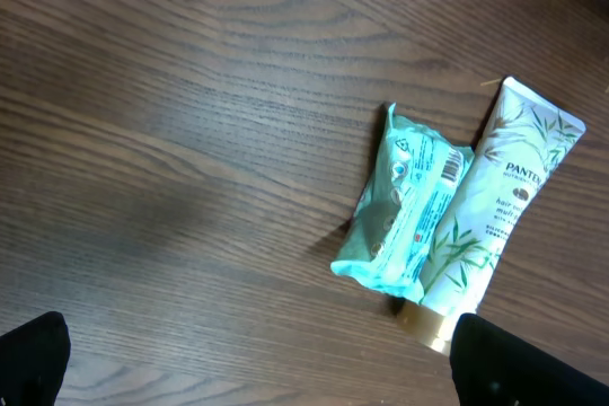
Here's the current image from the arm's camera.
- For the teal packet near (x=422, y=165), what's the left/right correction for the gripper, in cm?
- Right: 11.4 centimeters.
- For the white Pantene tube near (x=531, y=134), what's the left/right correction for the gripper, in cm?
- Right: 21.0 centimeters.
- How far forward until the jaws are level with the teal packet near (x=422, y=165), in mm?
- About 162 millimeters.
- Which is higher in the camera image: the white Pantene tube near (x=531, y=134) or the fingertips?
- The white Pantene tube near (x=531, y=134).
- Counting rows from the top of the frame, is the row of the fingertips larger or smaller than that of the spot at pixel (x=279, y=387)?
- Smaller.
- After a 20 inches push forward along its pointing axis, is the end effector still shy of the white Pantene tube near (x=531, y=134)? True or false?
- False.
